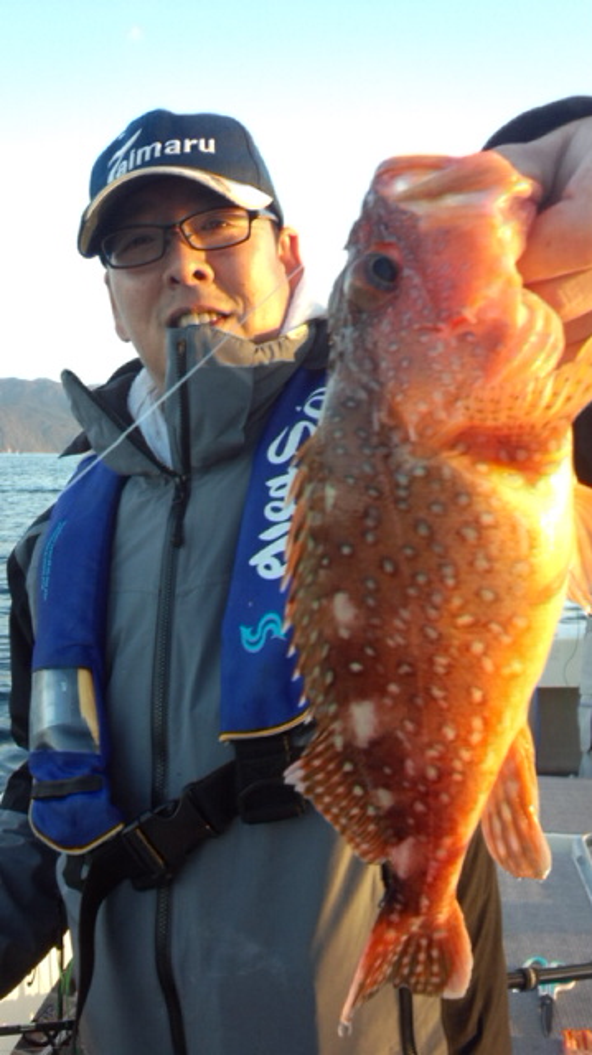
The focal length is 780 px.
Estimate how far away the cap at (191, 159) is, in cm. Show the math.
Opposite edges: (77, 231), (277, 195)
Actual size ≈ 18.3 cm
Apparent size = sqrt((277 - 77)^2 + (231 - 195)^2) = 203 px
Distance from the camera = focal length * actual size / apparent size = 780 * 18.3 / 203 = 70.3 cm
